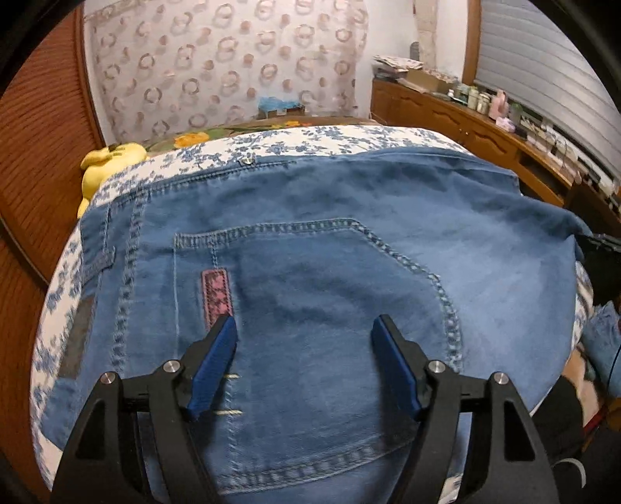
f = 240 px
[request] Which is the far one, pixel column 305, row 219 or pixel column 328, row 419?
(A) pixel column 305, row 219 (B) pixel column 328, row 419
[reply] (A)
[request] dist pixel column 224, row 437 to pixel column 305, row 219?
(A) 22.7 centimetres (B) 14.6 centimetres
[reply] (B)
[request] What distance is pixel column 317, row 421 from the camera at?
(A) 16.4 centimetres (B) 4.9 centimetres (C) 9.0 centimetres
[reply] (C)
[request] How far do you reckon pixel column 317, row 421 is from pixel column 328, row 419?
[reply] 0.5 centimetres
